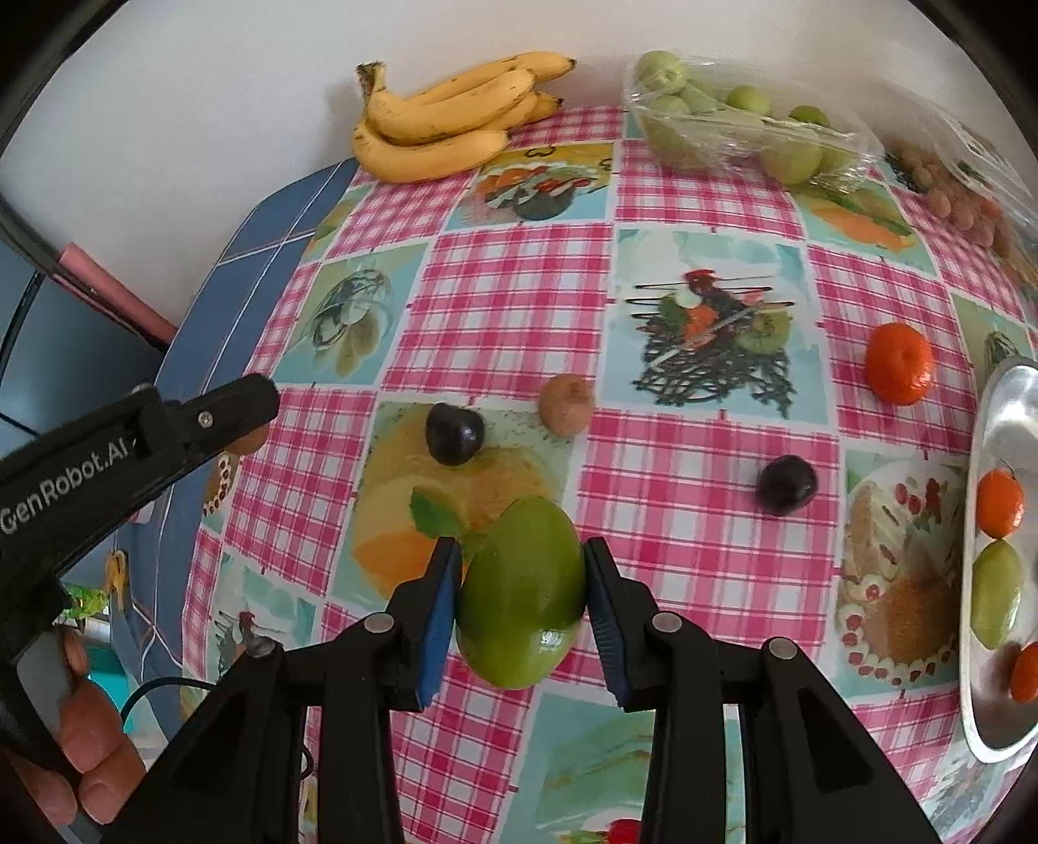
the green fruit at (x=523, y=595), width
[mm] Roughly is fine. Digits only.
32

Estimate the distance between the camera and the green fruit at (x=523, y=595). [mm] Roughly is fine. Digits only.
91

